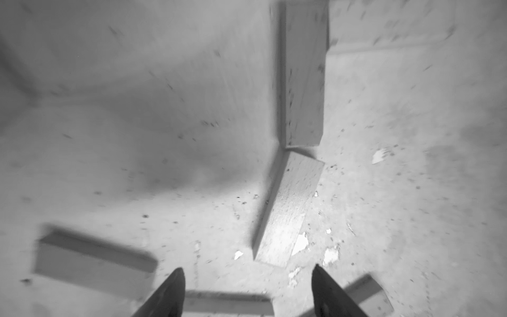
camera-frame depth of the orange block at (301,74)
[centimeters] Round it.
approx. 12cm

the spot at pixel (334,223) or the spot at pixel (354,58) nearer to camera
the spot at pixel (354,58)

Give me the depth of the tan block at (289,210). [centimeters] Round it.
approx. 14cm

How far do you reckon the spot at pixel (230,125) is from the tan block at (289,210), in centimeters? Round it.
approx. 8cm

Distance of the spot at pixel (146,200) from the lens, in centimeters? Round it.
approx. 14cm

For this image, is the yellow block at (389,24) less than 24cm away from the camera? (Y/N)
Y

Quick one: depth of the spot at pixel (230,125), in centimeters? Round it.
approx. 13cm

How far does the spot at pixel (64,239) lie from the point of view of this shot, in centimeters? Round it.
approx. 14cm

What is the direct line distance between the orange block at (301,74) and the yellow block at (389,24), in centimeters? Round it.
approx. 6cm

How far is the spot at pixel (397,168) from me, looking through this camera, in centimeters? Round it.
approx. 15cm

